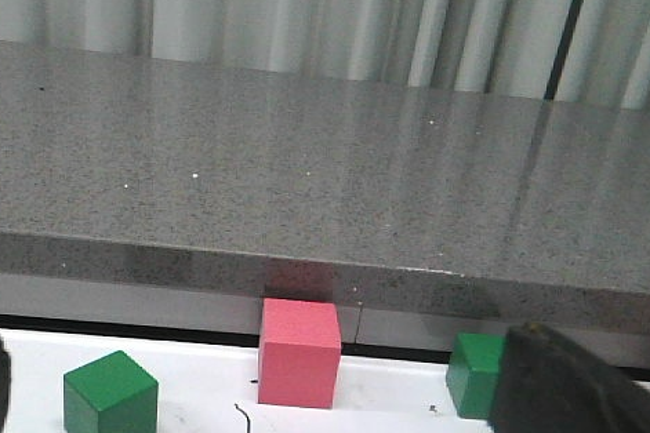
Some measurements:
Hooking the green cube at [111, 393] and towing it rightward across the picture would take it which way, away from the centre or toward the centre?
toward the centre
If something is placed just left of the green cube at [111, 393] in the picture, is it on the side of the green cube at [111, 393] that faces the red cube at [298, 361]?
no
